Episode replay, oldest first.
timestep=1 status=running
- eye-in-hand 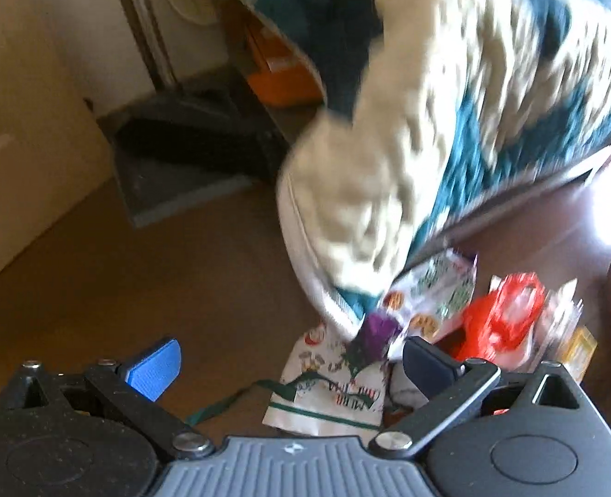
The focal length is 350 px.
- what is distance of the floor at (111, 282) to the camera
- 0.454 m
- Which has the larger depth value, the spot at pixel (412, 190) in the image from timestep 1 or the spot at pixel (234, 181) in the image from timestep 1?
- the spot at pixel (234, 181) in the image from timestep 1
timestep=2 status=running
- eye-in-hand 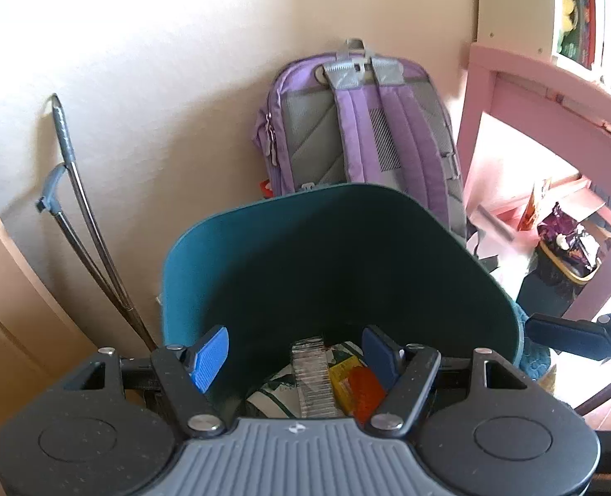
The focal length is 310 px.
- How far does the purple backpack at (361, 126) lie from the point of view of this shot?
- 0.424 m
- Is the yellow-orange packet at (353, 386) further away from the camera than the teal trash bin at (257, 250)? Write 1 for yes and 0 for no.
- 1
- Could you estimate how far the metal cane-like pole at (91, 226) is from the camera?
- 0.430 m
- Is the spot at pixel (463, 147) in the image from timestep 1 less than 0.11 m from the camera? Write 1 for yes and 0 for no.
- 0
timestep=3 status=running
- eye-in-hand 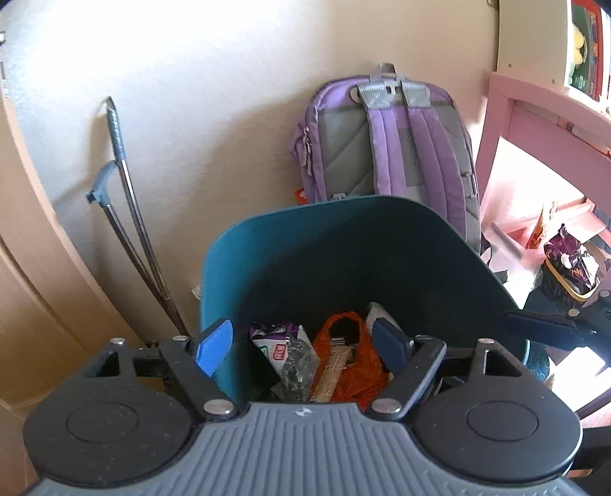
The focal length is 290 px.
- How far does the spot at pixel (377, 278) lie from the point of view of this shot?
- 0.350 m
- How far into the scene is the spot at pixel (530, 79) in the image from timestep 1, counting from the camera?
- 0.158 m
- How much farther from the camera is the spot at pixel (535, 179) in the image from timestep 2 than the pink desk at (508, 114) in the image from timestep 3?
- 0.285 m
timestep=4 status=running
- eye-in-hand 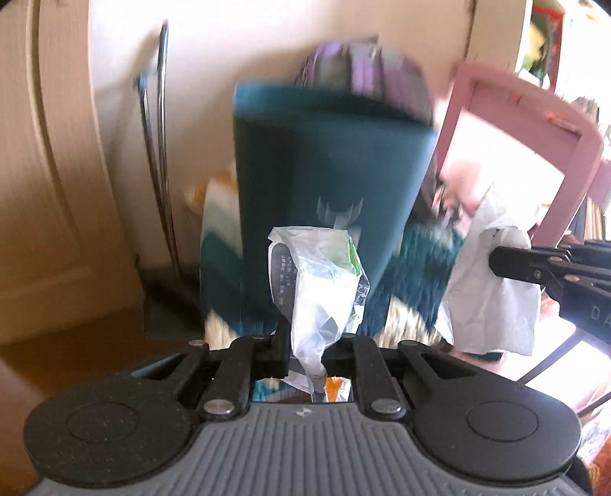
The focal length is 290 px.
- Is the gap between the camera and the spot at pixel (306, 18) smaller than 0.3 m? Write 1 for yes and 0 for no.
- 0
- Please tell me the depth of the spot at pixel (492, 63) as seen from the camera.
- 0.517 m
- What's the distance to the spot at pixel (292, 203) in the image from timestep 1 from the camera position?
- 0.132 m
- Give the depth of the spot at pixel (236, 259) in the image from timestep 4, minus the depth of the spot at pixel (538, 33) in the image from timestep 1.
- 0.372 m
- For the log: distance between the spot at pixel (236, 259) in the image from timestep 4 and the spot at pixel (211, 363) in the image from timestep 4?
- 0.423 m
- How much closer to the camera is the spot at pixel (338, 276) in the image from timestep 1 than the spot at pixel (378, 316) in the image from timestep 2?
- 0.222 m
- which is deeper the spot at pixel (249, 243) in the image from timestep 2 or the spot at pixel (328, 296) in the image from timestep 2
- the spot at pixel (328, 296) in the image from timestep 2
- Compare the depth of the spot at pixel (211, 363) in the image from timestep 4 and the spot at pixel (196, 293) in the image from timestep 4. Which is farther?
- the spot at pixel (196, 293) in the image from timestep 4
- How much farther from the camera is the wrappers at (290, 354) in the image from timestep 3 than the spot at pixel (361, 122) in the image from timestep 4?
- 0.077 m
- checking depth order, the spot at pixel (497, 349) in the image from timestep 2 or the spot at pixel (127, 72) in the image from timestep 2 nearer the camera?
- the spot at pixel (497, 349) in the image from timestep 2
